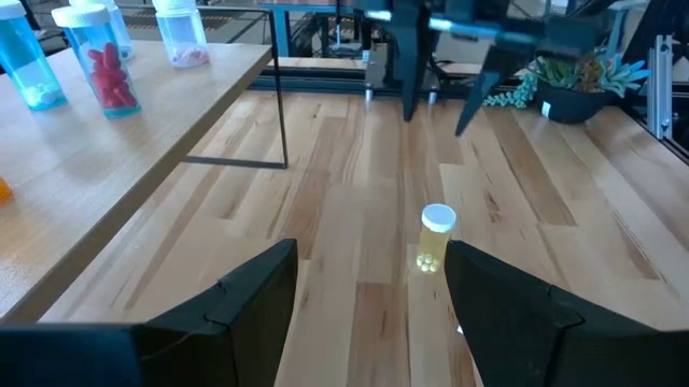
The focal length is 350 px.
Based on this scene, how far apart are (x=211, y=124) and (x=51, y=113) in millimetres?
106

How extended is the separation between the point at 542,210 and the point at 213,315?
15.49 inches

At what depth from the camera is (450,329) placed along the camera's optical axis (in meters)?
0.27

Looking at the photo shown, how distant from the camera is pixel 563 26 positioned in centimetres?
25.6

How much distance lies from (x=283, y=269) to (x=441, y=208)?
0.22 m

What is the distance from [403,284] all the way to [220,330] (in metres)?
0.26

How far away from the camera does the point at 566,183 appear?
41.4 cm

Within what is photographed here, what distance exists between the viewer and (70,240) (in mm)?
143

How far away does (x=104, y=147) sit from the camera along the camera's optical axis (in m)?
0.20

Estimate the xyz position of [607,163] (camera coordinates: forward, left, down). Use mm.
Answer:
(446, -337, -42)

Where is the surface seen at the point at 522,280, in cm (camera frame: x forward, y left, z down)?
(7.7, -3.9, 1.9)

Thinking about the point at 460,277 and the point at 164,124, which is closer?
the point at 460,277

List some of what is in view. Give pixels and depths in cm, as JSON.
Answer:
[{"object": "yellowish bottle", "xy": [433, 237], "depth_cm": 28.2}]

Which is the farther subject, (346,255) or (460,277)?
(346,255)

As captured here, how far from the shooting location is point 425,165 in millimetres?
446

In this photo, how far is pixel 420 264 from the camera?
12.54 inches

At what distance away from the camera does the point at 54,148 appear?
198 millimetres

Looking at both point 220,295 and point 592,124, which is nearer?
point 220,295
